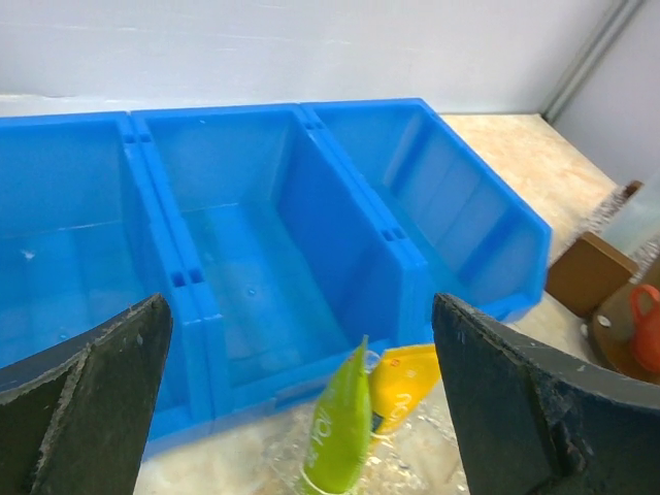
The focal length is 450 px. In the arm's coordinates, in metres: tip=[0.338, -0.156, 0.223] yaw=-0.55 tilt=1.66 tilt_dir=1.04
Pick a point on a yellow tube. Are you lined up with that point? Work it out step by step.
Yellow tube: at (404, 376)
Where the gripper would land, going straight down: (238, 493)
Gap right in the picture ~ 0.070 m
Gap up in the picture ~ 0.023 m
Picture right, in the arm's axes = (cos(yaw), sin(yaw)) = (cos(-0.55), sin(-0.55)) = (0.853, -0.523)
Picture up, in the arm's axes = (-sin(yaw), cos(yaw)) = (0.523, 0.853)
Move = gap right * picture right + gap up * picture up = 0.070 * (0.853, -0.523) + 0.023 * (0.523, 0.853) = (0.072, -0.017) m
Target = tip + move = (0.338, -0.156) + (0.072, -0.017) = (0.410, -0.173) m
Length of the move = sqrt(0.072**2 + (-0.017)**2) = 0.074 m
Lined up (within 0.02 m)? 0.074 >= 0.02, so no
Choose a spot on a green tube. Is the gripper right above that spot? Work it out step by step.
Green tube: at (334, 459)
Where the gripper would land, going straight down: (238, 493)
Gap right in the picture ~ 0.039 m
Gap up in the picture ~ -0.009 m (measured in the arm's xy plane; from this camera angle, the point appears above the landing spot)
Picture right, in the arm's axes = (cos(yaw), sin(yaw)) = (cos(-0.55), sin(-0.55)) = (0.853, -0.523)
Picture up, in the arm's axes = (-sin(yaw), cos(yaw)) = (0.523, 0.853)
Move = gap right * picture right + gap up * picture up = 0.039 * (0.853, -0.523) + (-0.009) * (0.523, 0.853) = (0.029, -0.028) m
Target = tip + move = (0.338, -0.156) + (0.029, -0.028) = (0.367, -0.184) m
Length of the move = sqrt(0.029**2 + (-0.028)**2) = 0.040 m
Lined up (within 0.02 m)? 0.040 >= 0.02, so no
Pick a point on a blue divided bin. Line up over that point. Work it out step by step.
Blue divided bin: at (474, 229)
Where the gripper would land, going straight down: (238, 493)
Gap right in the picture ~ 0.201 m
Gap up in the picture ~ 0.229 m
Picture right, in the arm's axes = (cos(yaw), sin(yaw)) = (cos(-0.55), sin(-0.55)) = (0.853, -0.523)
Picture up, in the arm's axes = (-sin(yaw), cos(yaw)) = (0.523, 0.853)
Move = gap right * picture right + gap up * picture up = 0.201 * (0.853, -0.523) + 0.229 * (0.523, 0.853) = (0.291, 0.090) m
Target = tip + move = (0.338, -0.156) + (0.291, 0.090) = (0.629, -0.066) m
Length of the move = sqrt(0.291**2 + 0.090**2) = 0.305 m
Lined up before the move (within 0.02 m)? 0.305 >= 0.02, so no
